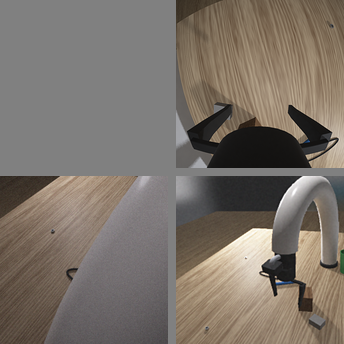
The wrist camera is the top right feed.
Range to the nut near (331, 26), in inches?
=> I'd estimate 8.4in.
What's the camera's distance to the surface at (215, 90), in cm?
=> 24.5cm or so.
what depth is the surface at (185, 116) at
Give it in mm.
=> Roughly 419mm from the viewpoint.
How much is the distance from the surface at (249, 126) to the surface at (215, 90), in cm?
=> It's about 12.5cm.
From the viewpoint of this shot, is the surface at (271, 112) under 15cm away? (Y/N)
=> N
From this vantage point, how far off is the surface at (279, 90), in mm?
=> Looks like 244mm.
